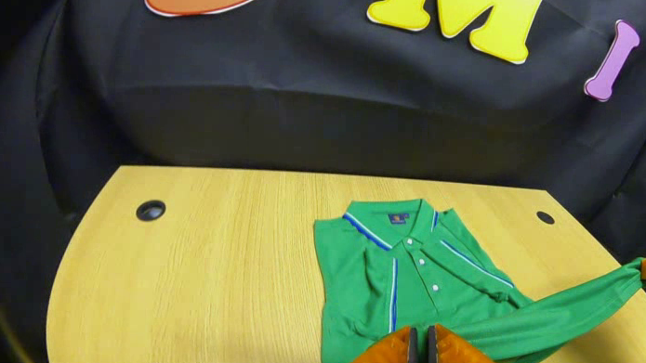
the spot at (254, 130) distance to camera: 527 millimeters.
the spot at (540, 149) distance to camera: 585 millimeters.
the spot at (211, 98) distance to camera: 480 millimeters.
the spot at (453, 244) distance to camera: 427 millimeters.
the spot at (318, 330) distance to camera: 288 millimeters.
